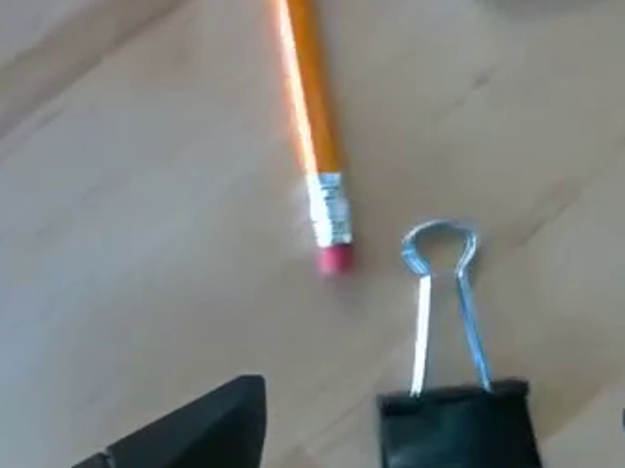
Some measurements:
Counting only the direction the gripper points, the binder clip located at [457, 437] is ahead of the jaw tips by 19 millimetres.
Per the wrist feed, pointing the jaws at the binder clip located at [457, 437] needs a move down.
